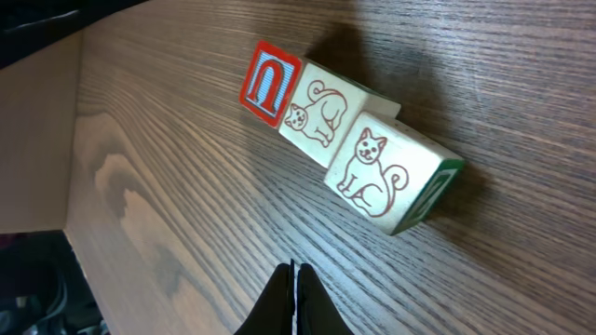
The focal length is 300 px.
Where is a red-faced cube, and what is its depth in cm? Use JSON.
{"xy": [276, 66], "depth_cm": 12.4}
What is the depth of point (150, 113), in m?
0.27
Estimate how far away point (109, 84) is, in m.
0.34
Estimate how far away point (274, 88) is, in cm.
12.5
